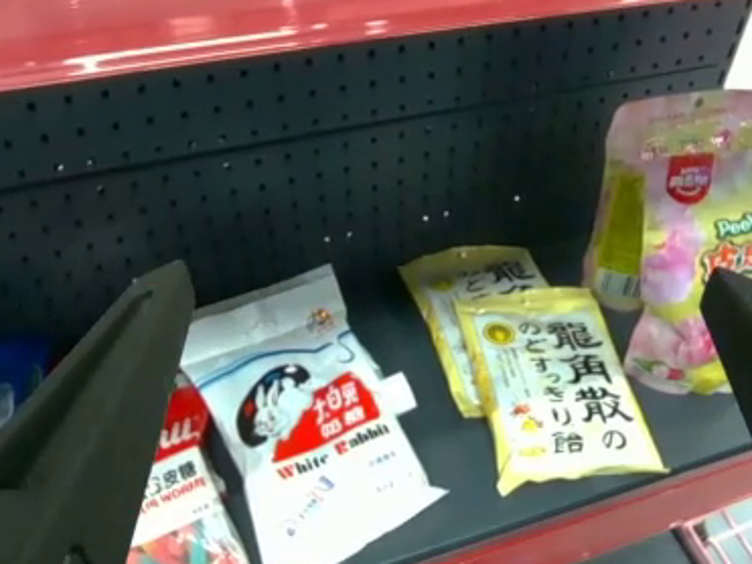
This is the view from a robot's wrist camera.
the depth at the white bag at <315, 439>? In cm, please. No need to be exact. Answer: 49cm
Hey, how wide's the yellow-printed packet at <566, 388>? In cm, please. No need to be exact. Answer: 13cm
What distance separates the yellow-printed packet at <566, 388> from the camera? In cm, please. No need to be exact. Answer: 54cm
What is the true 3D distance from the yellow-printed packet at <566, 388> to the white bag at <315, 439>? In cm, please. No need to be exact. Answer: 21cm
